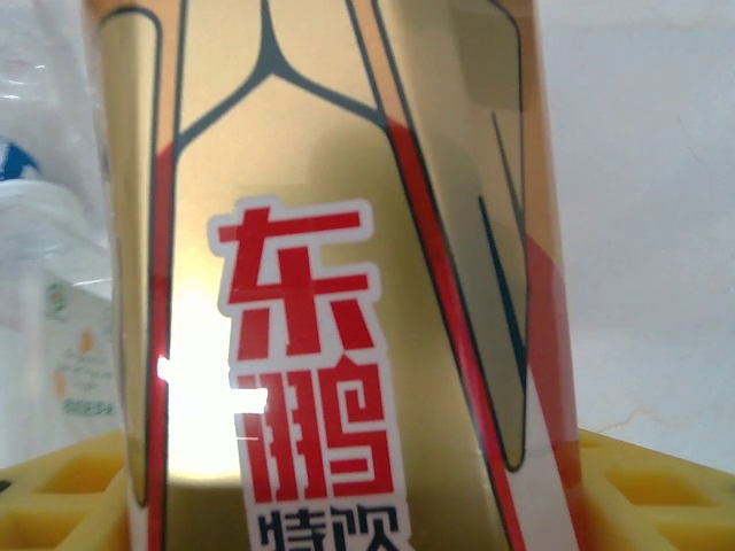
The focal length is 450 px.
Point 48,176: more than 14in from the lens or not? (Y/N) N
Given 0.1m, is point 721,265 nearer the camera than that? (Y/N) N
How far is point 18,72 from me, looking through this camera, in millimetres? 289mm
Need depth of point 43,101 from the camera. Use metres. 0.274m
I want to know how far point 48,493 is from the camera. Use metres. 0.061m
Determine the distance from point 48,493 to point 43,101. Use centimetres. 29.7cm
